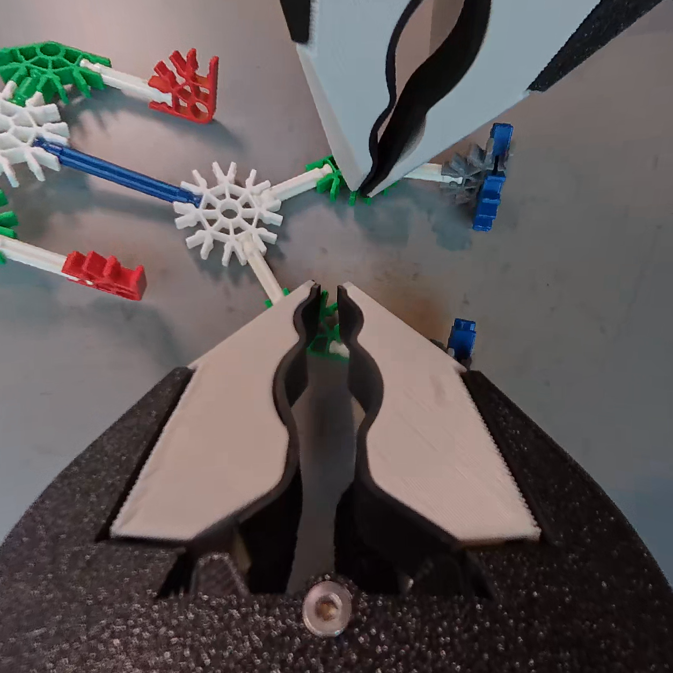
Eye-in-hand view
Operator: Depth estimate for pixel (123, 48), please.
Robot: 17 cm
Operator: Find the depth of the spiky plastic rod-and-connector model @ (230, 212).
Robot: 16 cm
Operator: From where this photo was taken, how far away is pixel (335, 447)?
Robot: 15 cm
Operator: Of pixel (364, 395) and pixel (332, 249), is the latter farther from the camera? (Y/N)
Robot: Y
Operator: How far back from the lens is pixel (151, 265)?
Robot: 16 cm
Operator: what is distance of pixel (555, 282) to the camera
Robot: 18 cm
